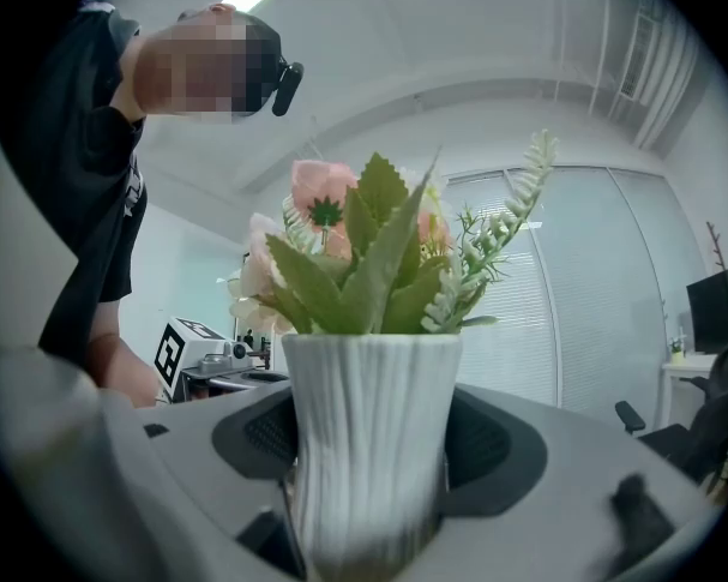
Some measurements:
- I want the depth gap: how far behind pixel (451, 142) is pixel (202, 309)? Answer in meters. Just the number.
= 0.67
- What's the camera's distance to pixel (371, 124)? Answer in meters. Just the number.
= 1.72
- dist pixel (202, 309) to pixel (343, 136)? Answer in meters. Just the number.
= 2.90
- depth of pixel (437, 137)
Answer in meters. Just the number.
= 1.39
- Estimate how far from the lens pixel (343, 136) is. Answer in meters. Just the number.
= 1.87
- how far apart pixel (371, 124) and pixel (437, 137)
Answer in meters. Just the number.
= 0.87
- What's the camera depth reading for pixel (258, 195)? Answer in meters. Just the number.
= 2.69
